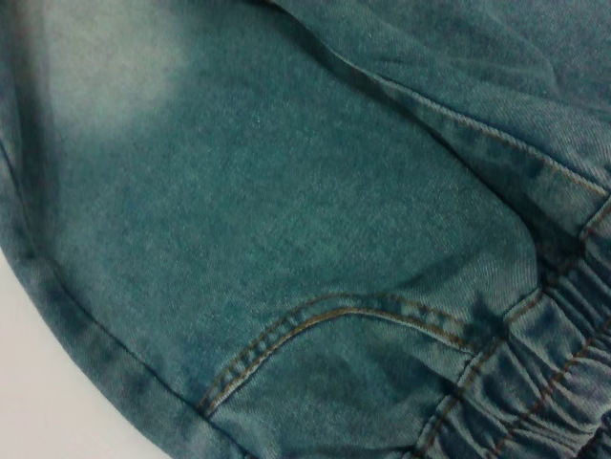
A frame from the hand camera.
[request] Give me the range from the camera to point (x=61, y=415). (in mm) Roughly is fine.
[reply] 264 mm
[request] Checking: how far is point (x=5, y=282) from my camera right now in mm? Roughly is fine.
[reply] 296 mm
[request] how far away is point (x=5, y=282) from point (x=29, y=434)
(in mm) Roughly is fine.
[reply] 78 mm
